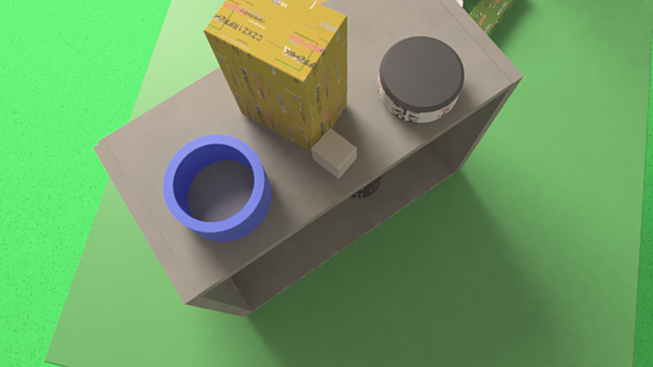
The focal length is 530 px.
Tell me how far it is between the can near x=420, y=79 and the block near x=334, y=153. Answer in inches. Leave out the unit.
4.5

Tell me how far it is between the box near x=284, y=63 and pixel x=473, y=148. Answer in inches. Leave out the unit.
17.5

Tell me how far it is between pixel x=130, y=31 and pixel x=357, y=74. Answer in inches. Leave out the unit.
62.9

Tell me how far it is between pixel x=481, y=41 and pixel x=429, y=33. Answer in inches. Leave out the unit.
2.2

